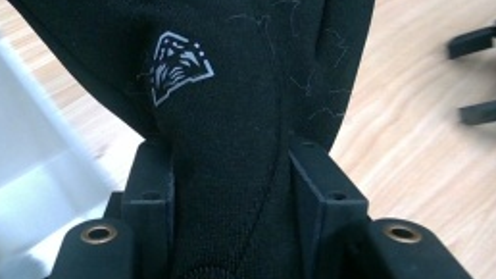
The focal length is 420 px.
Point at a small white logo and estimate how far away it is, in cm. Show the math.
Location: (181, 66)
Edges: (150, 75), (199, 48)
Apparent span = √((199 − 150)² + (75 − 48)²) = 56 px
True span ≈ 1.4 cm
Depth = focal length × true span ÷ apparent span = 420 × 1.4 ÷ 56 = 10.5 cm
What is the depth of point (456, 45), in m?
0.412
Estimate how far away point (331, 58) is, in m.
0.119
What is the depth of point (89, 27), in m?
0.114
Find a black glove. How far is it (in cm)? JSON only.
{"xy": [208, 37], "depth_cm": 10.2}
